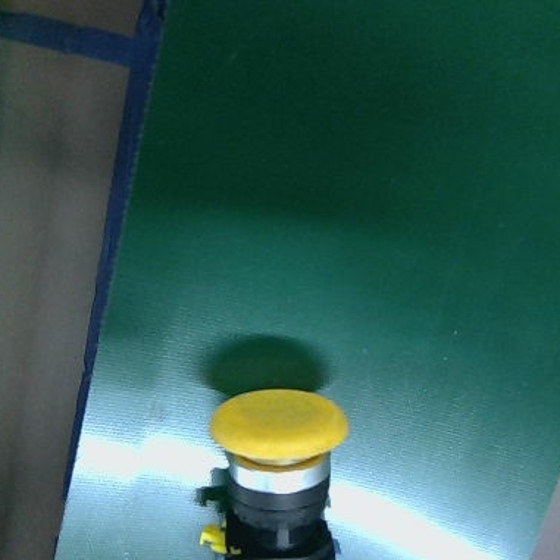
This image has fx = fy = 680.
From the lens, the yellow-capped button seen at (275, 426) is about 0.186 meters away.
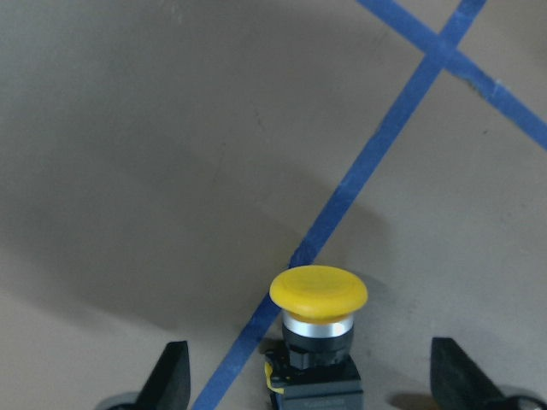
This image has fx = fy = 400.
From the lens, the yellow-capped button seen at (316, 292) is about 0.151 meters away.
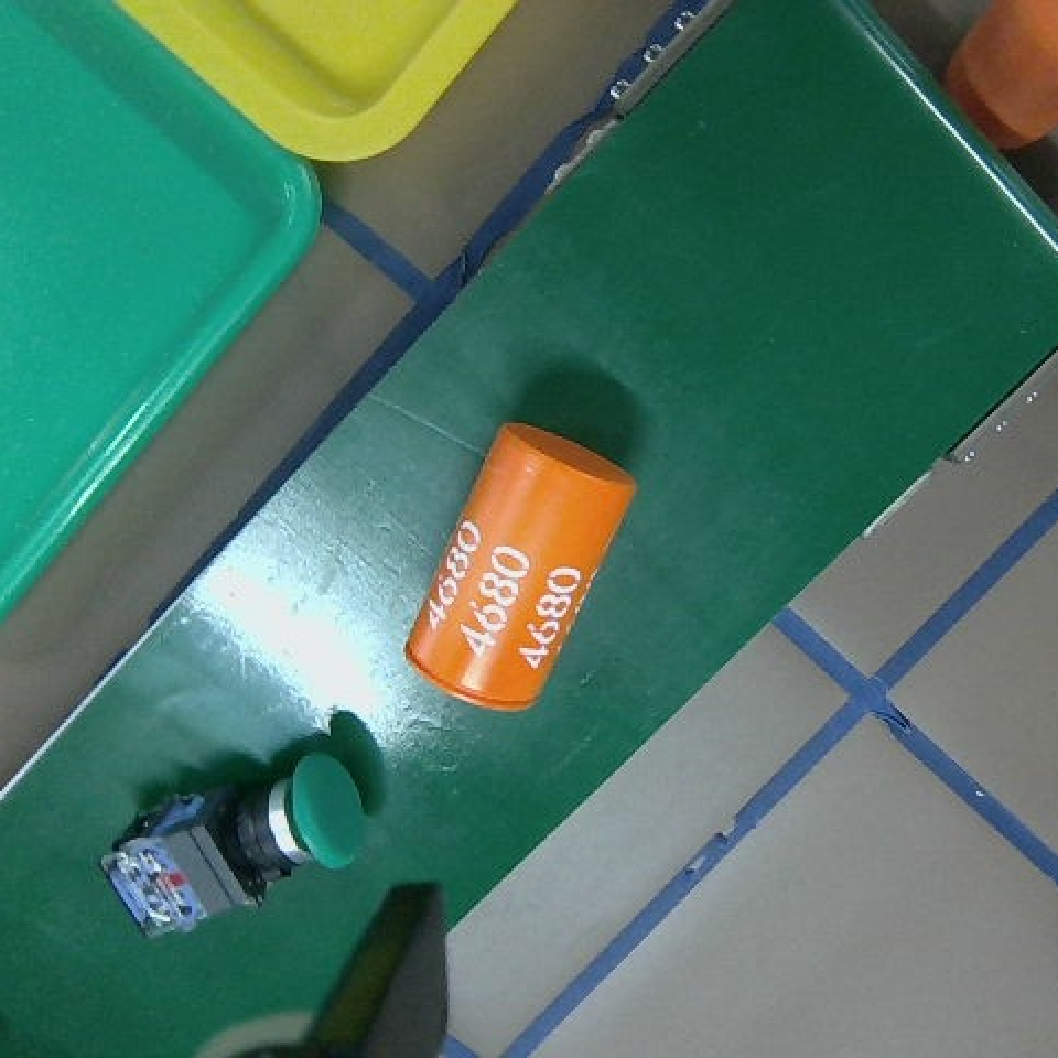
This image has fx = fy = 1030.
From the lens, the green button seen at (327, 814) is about 0.348 meters away.
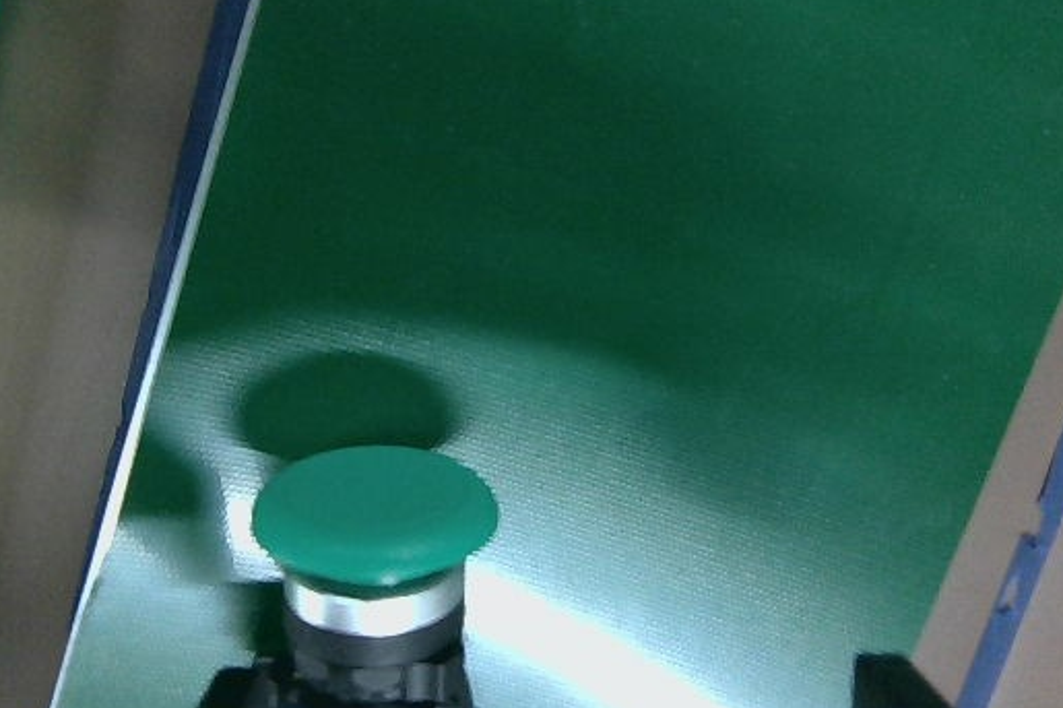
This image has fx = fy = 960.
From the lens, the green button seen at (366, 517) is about 0.152 meters away.
